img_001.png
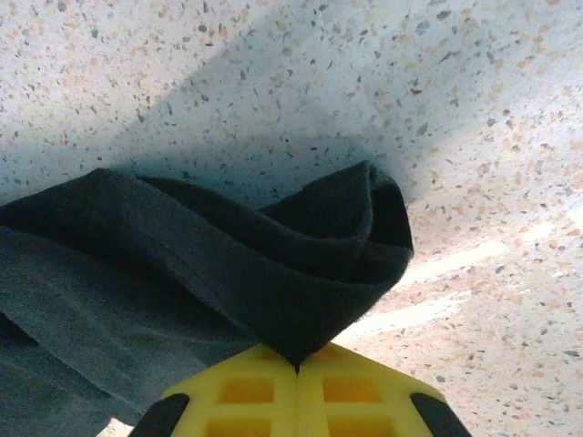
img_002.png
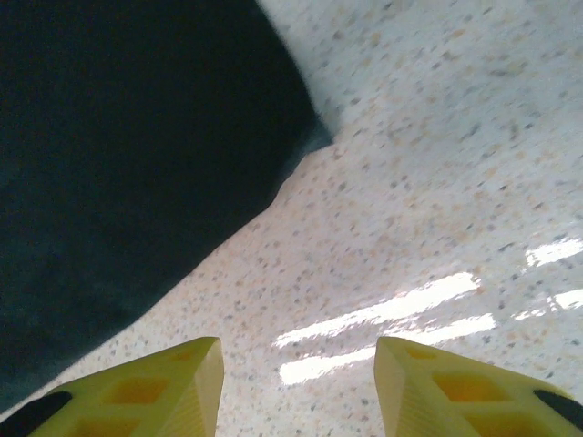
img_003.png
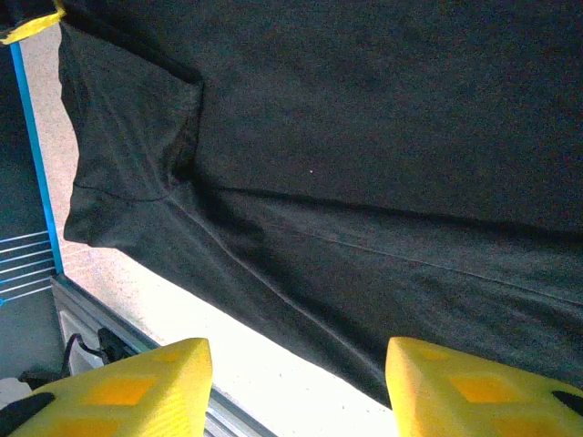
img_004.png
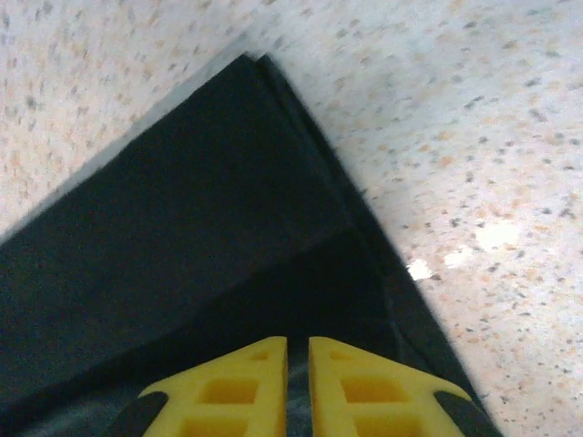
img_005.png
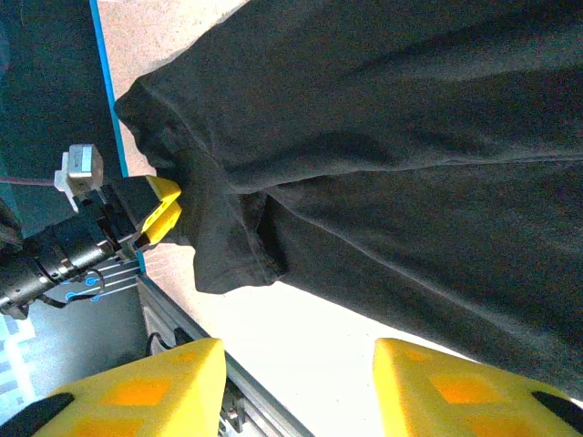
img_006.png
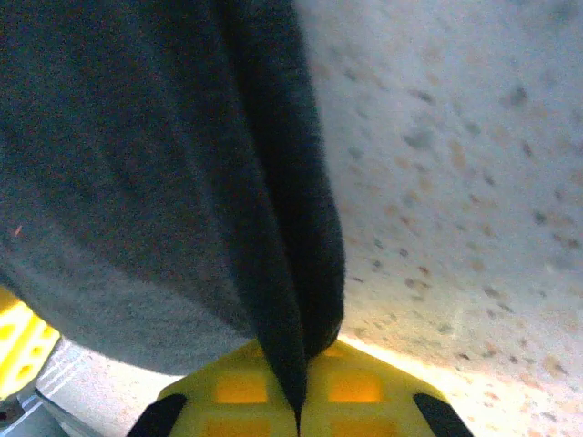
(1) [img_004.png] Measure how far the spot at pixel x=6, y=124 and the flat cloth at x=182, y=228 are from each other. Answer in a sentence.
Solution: The flat cloth at x=182, y=228 lies at a distance from the spot at pixel x=6, y=124 of about 3.2 inches.
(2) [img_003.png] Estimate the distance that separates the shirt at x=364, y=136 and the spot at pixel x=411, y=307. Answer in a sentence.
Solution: The shirt at x=364, y=136 and the spot at pixel x=411, y=307 sit about 4.1 inches from each other.
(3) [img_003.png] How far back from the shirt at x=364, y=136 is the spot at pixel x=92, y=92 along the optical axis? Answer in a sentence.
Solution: From the viewpoint, the spot at pixel x=92, y=92 is farther than the shirt at x=364, y=136 by approximately 6.4 inches.
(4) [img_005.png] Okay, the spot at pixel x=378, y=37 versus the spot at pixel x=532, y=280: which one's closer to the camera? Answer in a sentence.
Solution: Out of the spot at pixel x=378, y=37 and the spot at pixel x=532, y=280, closest to the camera is the spot at pixel x=532, y=280.
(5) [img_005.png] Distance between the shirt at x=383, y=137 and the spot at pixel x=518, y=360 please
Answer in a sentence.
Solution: The distance separating the shirt at x=383, y=137 and the spot at pixel x=518, y=360 is roughly 5.2 inches.
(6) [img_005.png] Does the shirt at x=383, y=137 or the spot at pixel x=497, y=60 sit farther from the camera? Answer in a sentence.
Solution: When the shirt at x=383, y=137 and the spot at pixel x=497, y=60 are compared by camera distance, the farther is the shirt at x=383, y=137.
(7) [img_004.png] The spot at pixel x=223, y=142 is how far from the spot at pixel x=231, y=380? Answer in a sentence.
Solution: The distance of the spot at pixel x=231, y=380 from the spot at pixel x=223, y=142 is about 3.3 inches.
